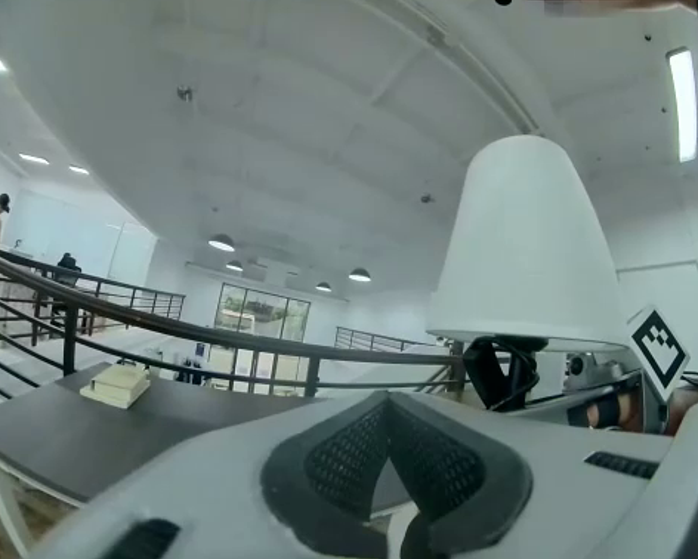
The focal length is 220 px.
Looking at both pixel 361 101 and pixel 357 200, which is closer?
pixel 361 101

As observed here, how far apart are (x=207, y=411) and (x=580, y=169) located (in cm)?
427.0

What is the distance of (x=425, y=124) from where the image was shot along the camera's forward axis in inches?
96.74

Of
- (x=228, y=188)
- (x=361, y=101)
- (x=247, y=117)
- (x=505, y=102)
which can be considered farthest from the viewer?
(x=228, y=188)

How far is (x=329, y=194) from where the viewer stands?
4.55 m

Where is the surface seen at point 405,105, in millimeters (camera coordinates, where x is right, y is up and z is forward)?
(622, 2135, 2267)

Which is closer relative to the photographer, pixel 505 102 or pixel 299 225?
pixel 505 102

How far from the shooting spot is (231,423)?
27.99 inches

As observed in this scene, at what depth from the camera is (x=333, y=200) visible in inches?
186.42

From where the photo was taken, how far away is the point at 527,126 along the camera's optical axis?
1.72 m

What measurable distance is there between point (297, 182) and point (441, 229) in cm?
334.5

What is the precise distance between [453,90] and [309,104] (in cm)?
180.7

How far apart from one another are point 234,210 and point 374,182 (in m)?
3.65

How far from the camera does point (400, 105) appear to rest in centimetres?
228.8

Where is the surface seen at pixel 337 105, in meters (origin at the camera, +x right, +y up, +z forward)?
(-0.213, 2.254, 2.510)

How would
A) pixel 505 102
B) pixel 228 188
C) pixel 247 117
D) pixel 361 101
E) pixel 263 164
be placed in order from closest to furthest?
pixel 505 102 < pixel 361 101 < pixel 247 117 < pixel 263 164 < pixel 228 188

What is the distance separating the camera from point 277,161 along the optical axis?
3834mm

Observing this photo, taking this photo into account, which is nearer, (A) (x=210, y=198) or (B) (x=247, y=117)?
(B) (x=247, y=117)

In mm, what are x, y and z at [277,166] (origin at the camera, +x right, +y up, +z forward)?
(-1389, 2110, 3950)

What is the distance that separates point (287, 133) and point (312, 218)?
245.6 cm

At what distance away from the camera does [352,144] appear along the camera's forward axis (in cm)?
312.4

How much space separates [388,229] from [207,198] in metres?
4.46

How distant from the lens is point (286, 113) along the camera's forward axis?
2752 mm
